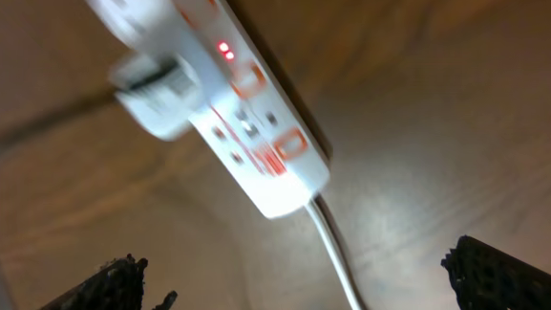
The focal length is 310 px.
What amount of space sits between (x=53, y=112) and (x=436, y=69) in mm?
311

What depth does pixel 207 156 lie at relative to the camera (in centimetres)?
26.6

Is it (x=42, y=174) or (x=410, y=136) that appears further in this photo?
(x=42, y=174)

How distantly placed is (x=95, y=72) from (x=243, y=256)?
209 mm

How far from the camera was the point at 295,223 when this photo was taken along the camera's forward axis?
0.281 metres

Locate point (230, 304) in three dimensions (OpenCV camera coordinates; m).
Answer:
(-0.049, 0.165, 0.341)

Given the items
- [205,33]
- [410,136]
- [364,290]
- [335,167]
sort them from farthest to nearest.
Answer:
[364,290], [335,167], [410,136], [205,33]

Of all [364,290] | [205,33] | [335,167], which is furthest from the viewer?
[364,290]

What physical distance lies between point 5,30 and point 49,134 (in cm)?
8.7

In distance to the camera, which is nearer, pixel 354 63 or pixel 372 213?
pixel 354 63

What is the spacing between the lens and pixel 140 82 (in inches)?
7.22

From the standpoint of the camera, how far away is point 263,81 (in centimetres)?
21.1

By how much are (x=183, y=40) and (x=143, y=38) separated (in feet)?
0.147

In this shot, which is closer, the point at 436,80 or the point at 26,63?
the point at 436,80

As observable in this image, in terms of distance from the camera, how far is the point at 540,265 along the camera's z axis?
0.257 m

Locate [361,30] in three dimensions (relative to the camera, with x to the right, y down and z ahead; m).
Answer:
(0.058, -0.084, 0.207)

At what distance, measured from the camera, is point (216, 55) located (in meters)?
0.197

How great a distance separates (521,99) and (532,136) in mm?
31

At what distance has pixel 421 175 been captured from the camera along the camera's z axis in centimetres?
24.3

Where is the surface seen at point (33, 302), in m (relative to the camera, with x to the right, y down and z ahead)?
(-0.308, 0.189, 0.399)

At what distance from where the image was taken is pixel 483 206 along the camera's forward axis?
0.244 metres

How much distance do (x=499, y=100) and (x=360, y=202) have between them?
0.412 ft

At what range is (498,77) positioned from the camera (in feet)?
0.671
